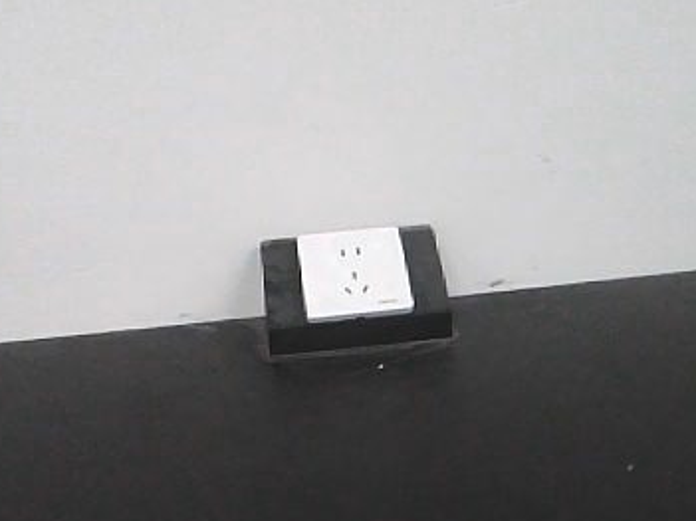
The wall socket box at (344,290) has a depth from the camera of 770 millimeters.
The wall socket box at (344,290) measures 143 millimeters across.
